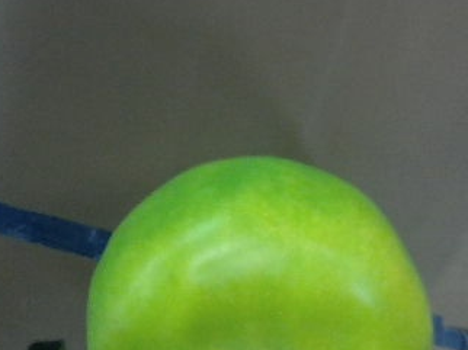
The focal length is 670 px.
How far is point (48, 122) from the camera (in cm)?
19.1
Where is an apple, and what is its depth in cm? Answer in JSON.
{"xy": [259, 312], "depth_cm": 13.6}
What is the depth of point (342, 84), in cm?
18.9
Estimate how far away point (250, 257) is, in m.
0.137
